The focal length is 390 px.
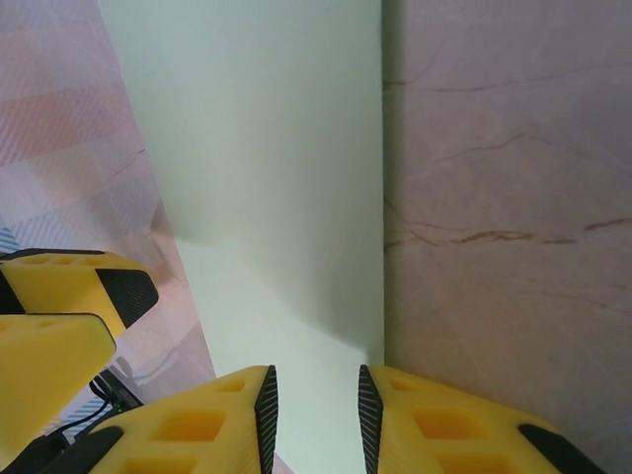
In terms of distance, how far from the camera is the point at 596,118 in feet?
0.15

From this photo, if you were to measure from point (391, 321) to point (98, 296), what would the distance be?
13.2 cm

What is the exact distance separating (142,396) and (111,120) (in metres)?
0.35

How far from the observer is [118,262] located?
0.17 meters

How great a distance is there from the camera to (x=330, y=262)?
8.9 cm

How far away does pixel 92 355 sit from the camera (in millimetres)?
116

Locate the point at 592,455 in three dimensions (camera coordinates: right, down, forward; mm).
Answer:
(48, 37, 65)

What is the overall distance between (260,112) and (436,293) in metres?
0.05

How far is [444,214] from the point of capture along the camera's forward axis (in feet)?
0.21

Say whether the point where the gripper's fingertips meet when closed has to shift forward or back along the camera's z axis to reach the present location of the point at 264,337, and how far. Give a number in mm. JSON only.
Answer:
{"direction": "forward", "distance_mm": 39}

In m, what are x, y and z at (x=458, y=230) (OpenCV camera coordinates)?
(0.024, -0.001, 0.063)

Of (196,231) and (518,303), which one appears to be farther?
(196,231)

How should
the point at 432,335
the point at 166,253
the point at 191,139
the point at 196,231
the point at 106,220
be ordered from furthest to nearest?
the point at 106,220 → the point at 166,253 → the point at 196,231 → the point at 191,139 → the point at 432,335

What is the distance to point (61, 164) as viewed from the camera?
0.21 m

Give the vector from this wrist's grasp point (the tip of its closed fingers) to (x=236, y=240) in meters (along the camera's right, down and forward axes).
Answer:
(-0.024, -0.034, 0.022)

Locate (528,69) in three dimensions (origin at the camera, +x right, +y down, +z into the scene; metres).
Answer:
(0.026, -0.021, 0.047)

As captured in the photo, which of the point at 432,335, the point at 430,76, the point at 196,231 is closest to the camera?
the point at 430,76

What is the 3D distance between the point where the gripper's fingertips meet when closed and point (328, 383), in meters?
0.03

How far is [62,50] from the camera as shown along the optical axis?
0.14 meters

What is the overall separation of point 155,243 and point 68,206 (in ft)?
0.39

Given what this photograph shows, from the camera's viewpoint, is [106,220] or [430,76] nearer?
[430,76]

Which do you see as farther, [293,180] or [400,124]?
[293,180]

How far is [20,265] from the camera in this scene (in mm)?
160

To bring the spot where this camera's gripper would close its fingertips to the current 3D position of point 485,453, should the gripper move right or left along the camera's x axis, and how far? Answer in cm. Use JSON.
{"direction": "right", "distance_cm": 2.4}

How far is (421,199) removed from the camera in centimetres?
6.5

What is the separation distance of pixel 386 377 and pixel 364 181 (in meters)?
0.04

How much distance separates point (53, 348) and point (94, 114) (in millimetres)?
87
